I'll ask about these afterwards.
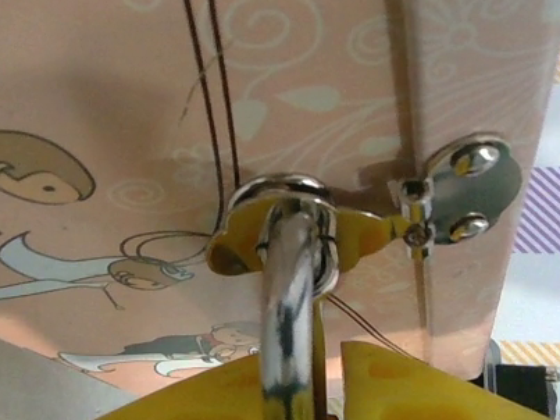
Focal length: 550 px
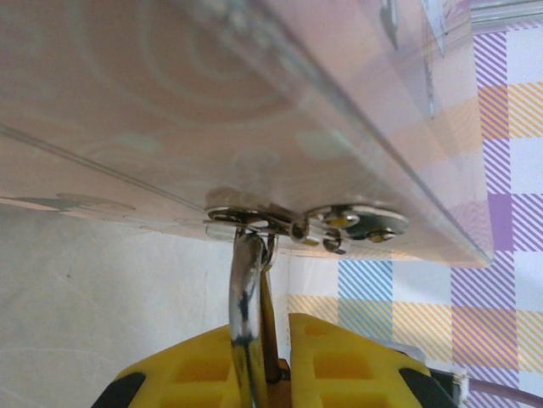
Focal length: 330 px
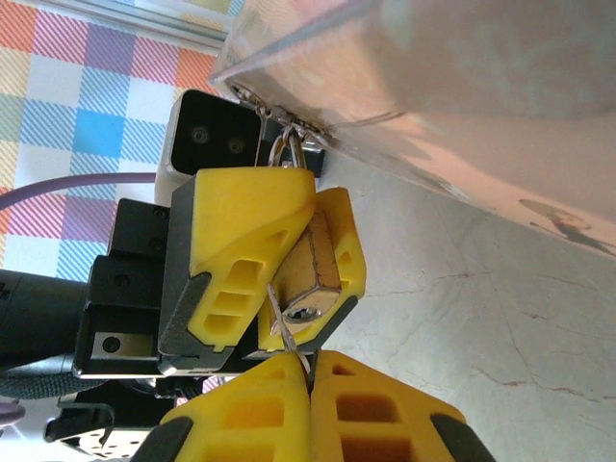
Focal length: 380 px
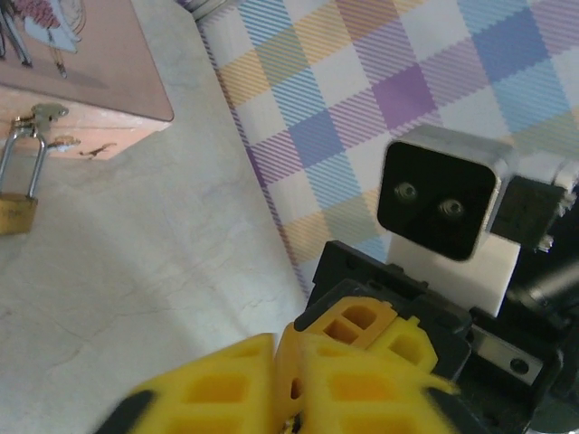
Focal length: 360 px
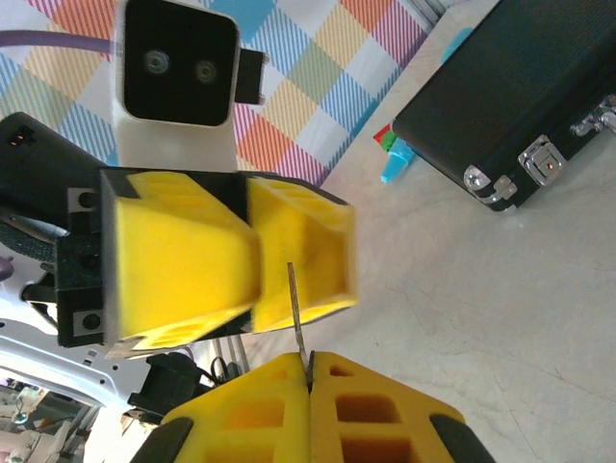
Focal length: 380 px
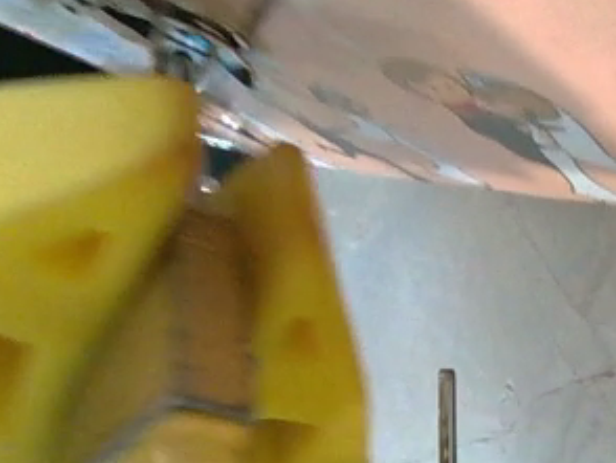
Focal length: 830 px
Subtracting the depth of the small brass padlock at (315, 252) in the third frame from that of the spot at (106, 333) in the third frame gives 0.04 m.
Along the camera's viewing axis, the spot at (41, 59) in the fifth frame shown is 0.60 m out.
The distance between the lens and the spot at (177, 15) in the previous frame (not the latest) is 0.13 m.
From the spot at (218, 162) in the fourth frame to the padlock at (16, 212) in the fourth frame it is 0.35 m.
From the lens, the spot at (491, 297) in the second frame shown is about 0.51 m away.
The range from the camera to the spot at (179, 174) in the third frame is 0.17 m.
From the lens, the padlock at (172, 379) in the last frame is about 0.07 m away.
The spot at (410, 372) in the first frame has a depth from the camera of 0.08 m.
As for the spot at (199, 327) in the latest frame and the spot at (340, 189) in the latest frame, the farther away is the spot at (340, 189) in the latest frame.
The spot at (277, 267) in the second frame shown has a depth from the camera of 0.47 m.
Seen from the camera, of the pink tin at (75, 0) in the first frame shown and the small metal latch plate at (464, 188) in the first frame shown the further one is the small metal latch plate.
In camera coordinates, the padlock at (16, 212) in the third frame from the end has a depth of 0.24 m.
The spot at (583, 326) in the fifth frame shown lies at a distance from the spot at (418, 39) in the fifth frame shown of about 0.72 m.
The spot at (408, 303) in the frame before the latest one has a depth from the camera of 0.39 m.
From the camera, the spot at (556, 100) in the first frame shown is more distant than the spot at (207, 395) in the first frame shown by 0.48 m.
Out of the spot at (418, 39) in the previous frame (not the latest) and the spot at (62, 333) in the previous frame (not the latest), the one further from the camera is the spot at (418, 39) in the previous frame (not the latest).
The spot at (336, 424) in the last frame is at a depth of 0.09 m.
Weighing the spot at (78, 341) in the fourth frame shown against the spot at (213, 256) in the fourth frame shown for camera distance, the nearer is the spot at (78, 341) in the fourth frame shown.
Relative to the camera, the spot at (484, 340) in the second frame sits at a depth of 0.51 m.
